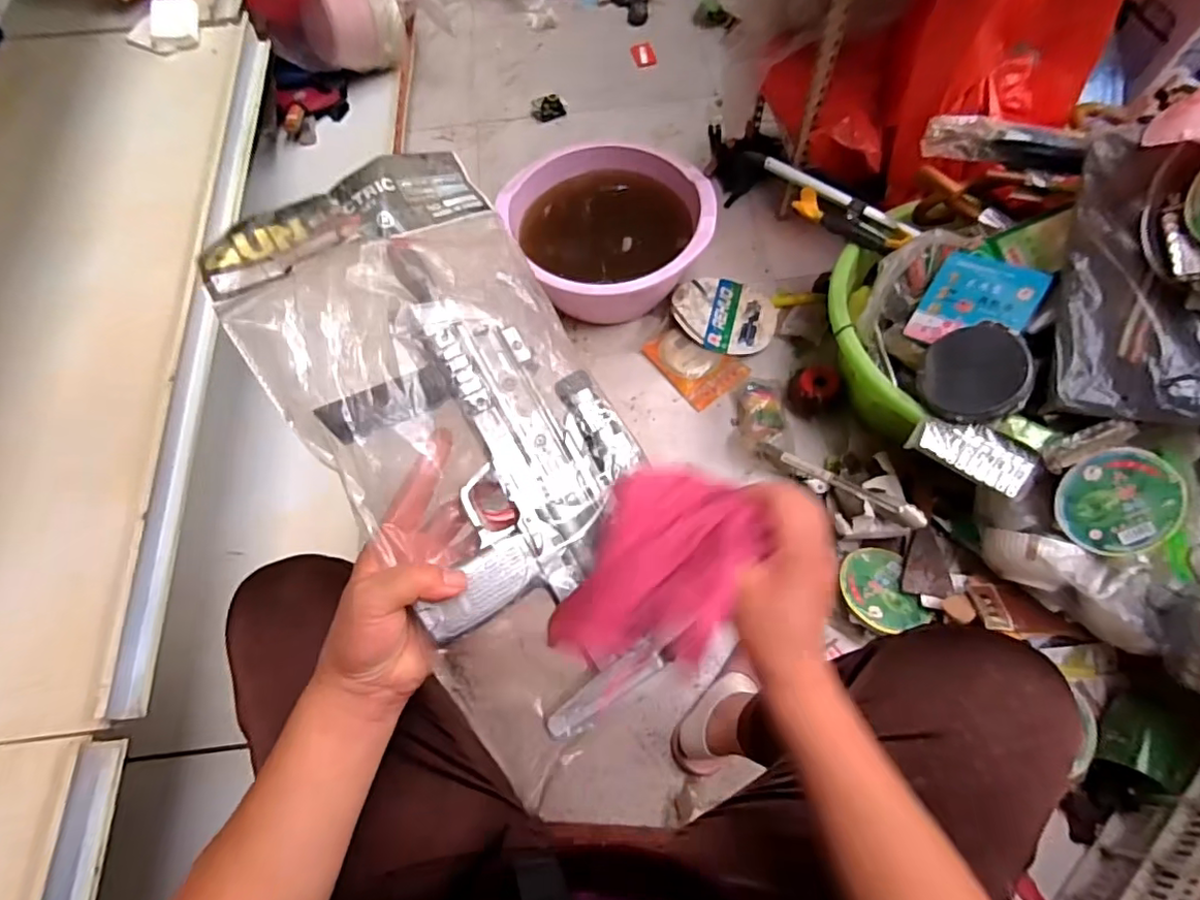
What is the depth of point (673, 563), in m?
0.32
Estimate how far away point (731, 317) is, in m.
1.12
